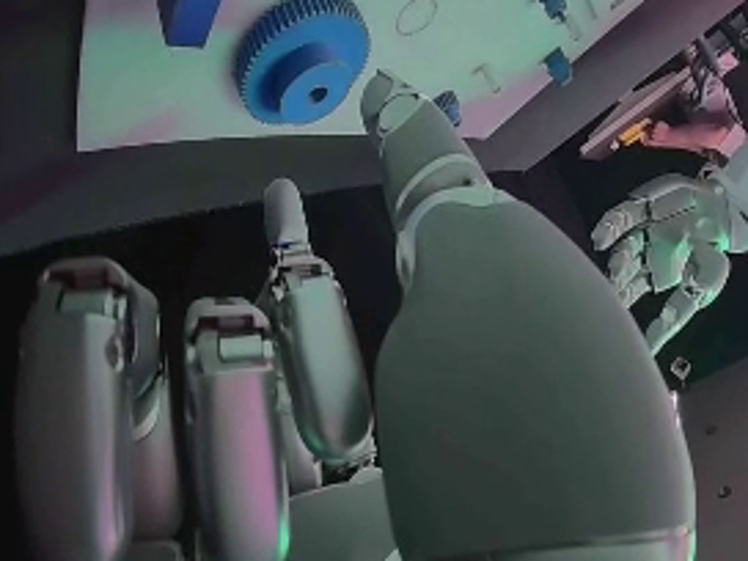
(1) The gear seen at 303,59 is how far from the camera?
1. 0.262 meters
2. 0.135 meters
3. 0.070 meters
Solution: 2
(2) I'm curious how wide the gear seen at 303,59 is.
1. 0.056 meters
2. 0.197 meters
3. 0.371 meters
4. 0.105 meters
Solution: 1
